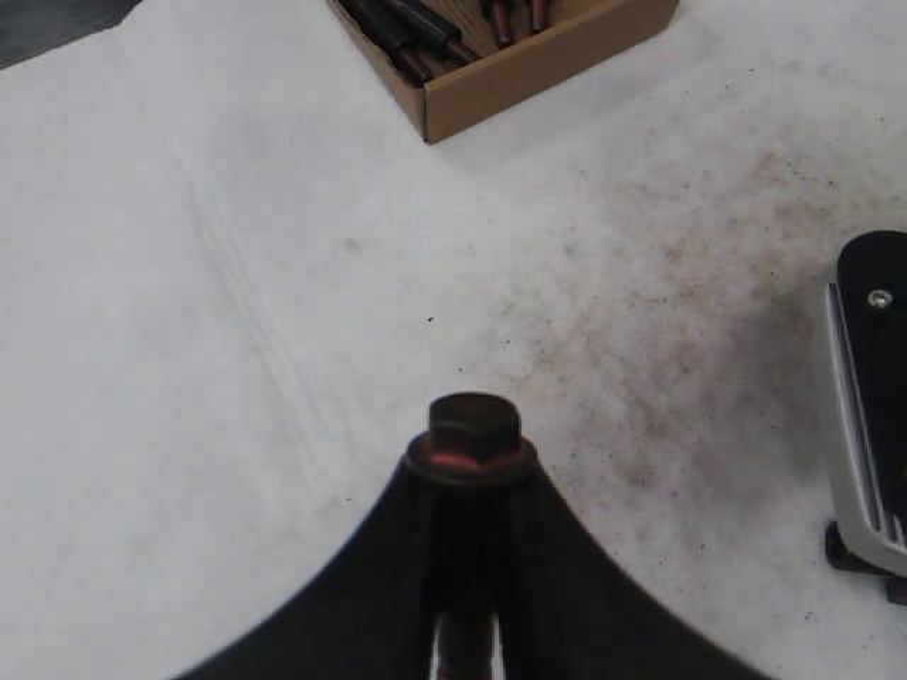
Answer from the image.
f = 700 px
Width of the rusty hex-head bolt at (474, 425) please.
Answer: 1.3 cm
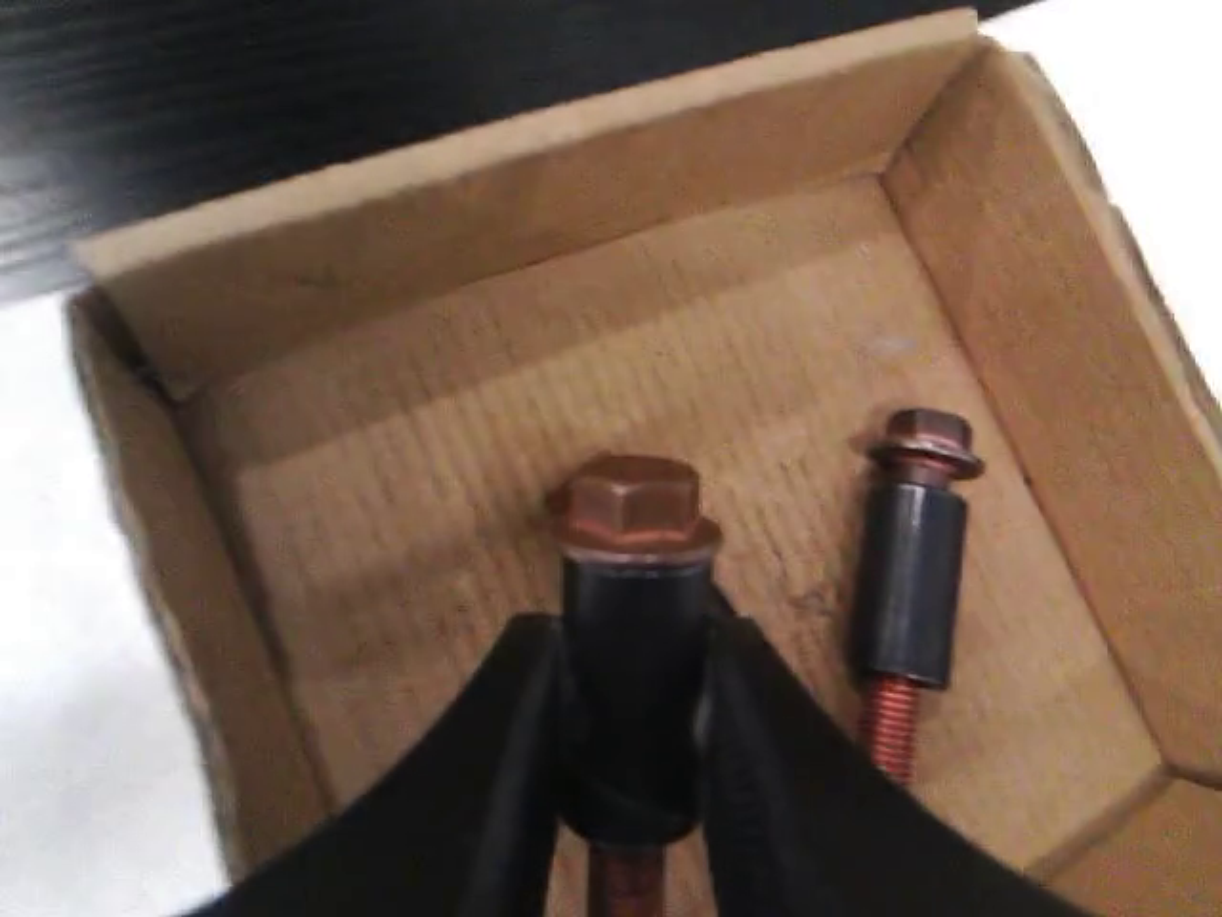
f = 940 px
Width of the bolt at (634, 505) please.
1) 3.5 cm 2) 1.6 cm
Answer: 2)
